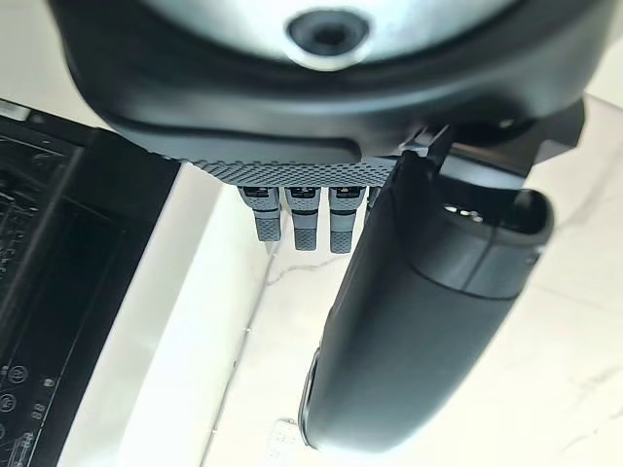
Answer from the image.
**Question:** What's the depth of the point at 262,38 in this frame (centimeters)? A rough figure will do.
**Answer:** Close to 4 centimeters.

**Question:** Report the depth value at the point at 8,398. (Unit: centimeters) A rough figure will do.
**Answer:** Roughly 25 centimeters.

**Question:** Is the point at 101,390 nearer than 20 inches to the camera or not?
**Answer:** Yes

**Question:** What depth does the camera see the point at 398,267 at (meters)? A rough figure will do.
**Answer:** 0.06 meters from the camera.

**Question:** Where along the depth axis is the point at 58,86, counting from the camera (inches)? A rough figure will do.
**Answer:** About 12 inches.

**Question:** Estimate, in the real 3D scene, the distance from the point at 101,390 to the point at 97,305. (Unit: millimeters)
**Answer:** ~73 millimeters

